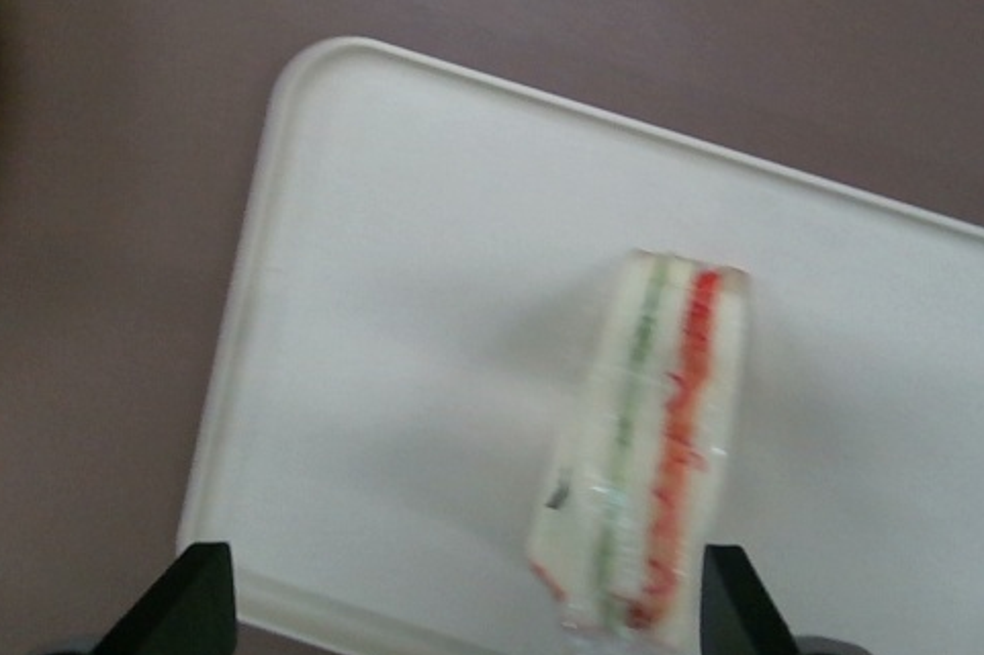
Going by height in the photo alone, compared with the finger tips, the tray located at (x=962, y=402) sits higher.
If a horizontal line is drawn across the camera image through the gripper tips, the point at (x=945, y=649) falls below it.
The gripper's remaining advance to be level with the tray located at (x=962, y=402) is 15.9 cm.
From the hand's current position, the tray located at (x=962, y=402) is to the right.
